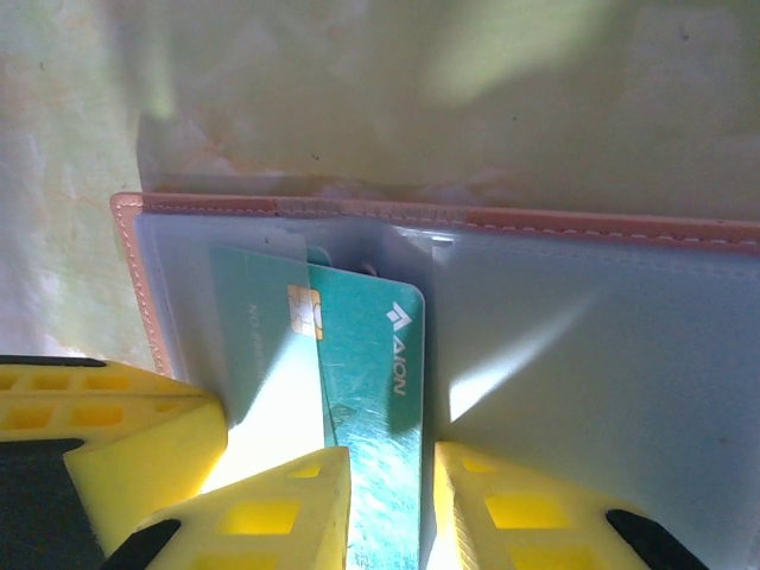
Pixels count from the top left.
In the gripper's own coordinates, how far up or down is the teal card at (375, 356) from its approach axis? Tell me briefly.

You'd move 2.3 cm up.

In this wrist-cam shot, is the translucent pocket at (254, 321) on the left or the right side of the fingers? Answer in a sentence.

To bring the tool in line with the translucent pocket at (254, 321), nudge it left.

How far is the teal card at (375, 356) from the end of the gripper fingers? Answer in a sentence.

The Euclidean distance from the gripper fingertips to the teal card at (375, 356) is 2.4 cm.

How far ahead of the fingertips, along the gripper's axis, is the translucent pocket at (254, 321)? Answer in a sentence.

Depth-wise, along the approach, the translucent pocket at (254, 321) lies in front of the fingers by 2.2 cm.

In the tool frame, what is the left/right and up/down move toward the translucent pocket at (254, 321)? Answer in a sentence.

It's 3.1 cm left and 2.1 cm up in the gripper's frame.

